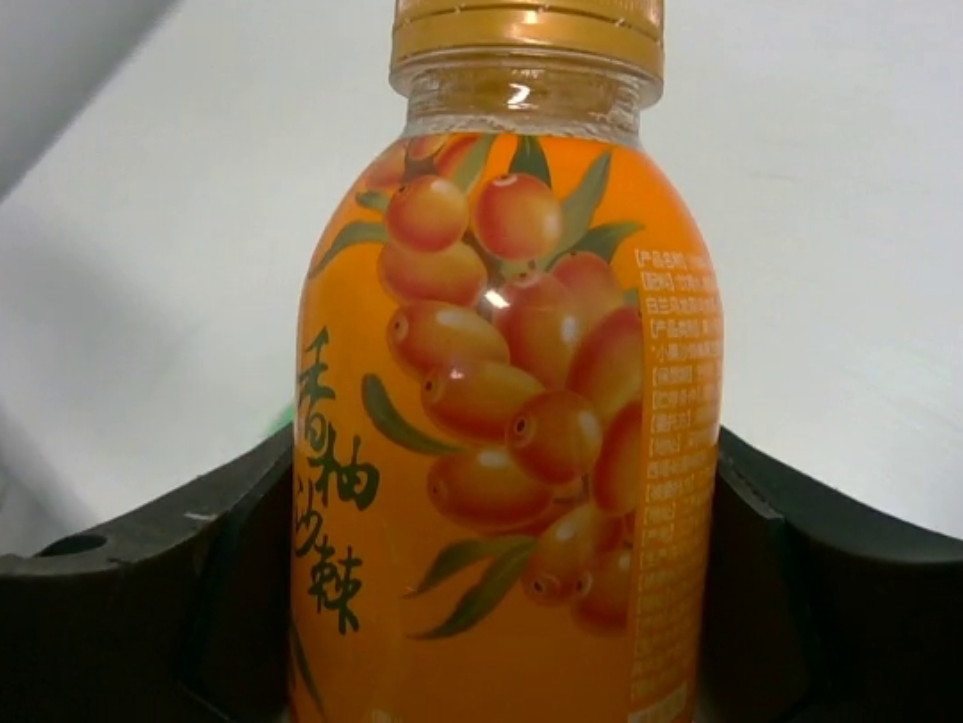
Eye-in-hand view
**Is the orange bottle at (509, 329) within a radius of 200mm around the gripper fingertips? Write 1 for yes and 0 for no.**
1

